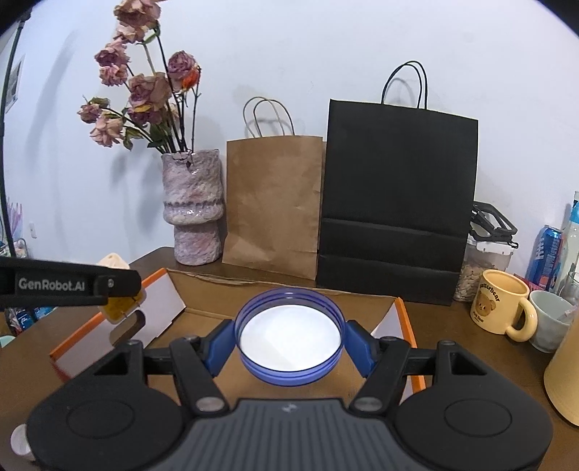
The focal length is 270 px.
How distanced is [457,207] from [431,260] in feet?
0.332

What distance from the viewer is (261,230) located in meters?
0.527

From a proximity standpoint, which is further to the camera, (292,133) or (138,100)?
(292,133)

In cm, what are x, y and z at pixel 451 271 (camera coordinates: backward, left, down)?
(-40.5, -27.7, 1.7)

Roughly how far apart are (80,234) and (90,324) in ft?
2.879

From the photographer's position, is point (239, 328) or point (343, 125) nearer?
point (239, 328)

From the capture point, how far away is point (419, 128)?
35.0 centimetres

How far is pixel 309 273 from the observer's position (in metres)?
0.514

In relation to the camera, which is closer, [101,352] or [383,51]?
[101,352]

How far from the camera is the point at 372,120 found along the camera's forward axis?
370 mm

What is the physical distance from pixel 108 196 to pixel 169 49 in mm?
497

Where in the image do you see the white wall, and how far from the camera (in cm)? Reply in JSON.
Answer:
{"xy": [362, 44], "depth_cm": 39.3}

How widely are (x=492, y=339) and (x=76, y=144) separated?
1291mm

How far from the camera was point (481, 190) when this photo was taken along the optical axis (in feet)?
1.440

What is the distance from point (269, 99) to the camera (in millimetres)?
491

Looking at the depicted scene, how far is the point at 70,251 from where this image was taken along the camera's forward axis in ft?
2.927

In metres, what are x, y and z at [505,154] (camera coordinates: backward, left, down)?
(-0.392, -0.447, -0.224)

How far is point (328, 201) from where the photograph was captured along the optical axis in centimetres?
43.2
